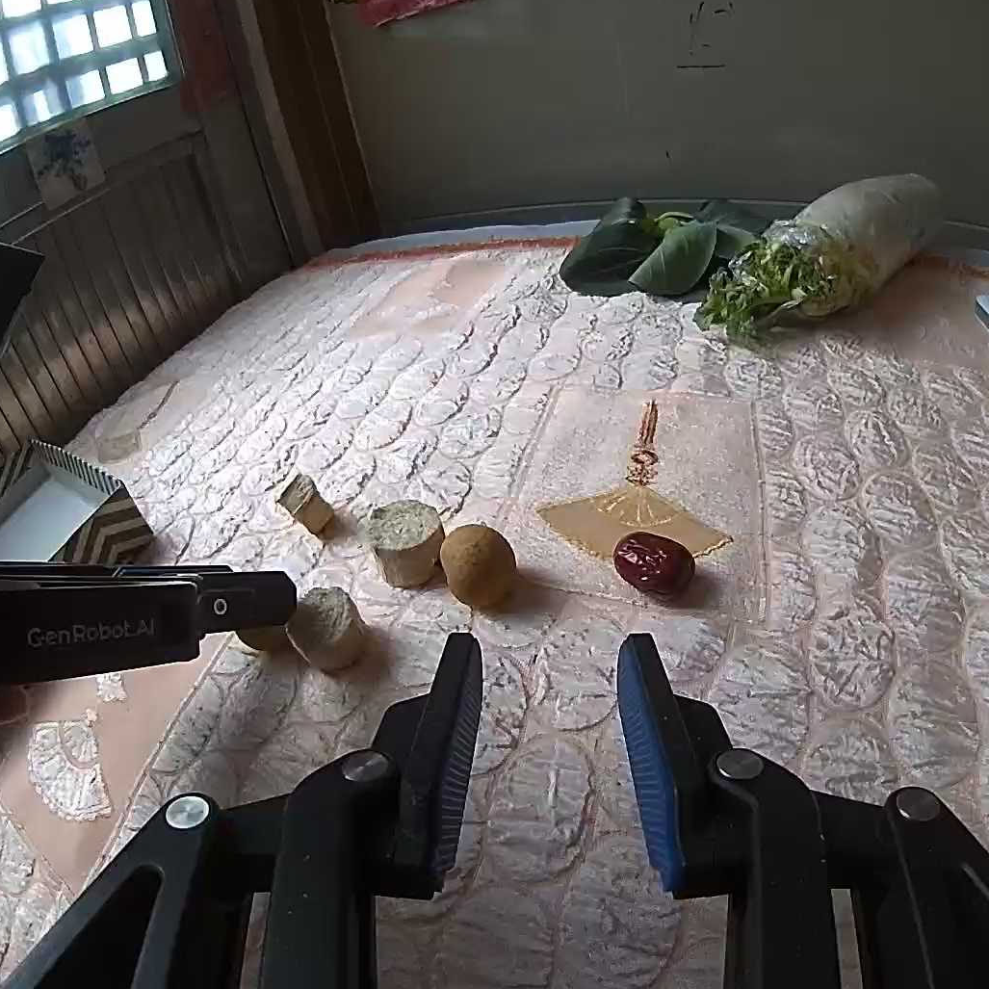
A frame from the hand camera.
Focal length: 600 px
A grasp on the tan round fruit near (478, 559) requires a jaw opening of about 2.4 cm.
